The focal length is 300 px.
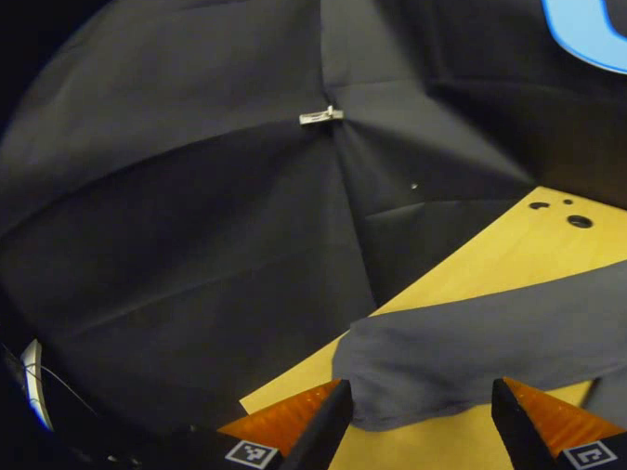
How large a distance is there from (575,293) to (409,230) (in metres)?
0.478

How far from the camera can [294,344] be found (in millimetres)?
693

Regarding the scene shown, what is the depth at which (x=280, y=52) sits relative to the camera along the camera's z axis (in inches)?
20.25

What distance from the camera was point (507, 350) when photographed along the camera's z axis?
0.722 ft

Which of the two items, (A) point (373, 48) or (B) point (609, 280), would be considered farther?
(A) point (373, 48)

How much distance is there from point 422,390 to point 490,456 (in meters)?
0.092

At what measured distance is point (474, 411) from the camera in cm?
18.3

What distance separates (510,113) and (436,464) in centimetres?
66.8

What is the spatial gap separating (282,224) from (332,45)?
1.494 feet

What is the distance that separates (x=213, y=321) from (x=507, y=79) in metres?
0.829

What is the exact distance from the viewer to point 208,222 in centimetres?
56.6

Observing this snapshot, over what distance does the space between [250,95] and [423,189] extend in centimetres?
46.5

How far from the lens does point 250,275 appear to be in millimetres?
625

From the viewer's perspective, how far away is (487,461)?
0.135m

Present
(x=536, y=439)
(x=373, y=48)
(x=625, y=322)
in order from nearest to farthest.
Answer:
(x=536, y=439) < (x=625, y=322) < (x=373, y=48)

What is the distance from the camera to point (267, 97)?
1.774 ft

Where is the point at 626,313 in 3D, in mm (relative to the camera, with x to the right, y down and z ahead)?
(340, 102, 181)

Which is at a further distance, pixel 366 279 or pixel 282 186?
pixel 366 279

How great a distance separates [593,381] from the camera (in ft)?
0.484

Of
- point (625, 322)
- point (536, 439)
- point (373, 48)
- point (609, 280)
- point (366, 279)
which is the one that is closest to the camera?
point (536, 439)

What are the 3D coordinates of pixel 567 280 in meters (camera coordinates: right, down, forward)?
(0.315, 0.064, 0.271)

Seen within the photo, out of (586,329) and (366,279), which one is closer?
(586,329)

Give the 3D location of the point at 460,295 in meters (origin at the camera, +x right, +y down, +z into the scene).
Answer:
(0.177, 0.086, 0.324)
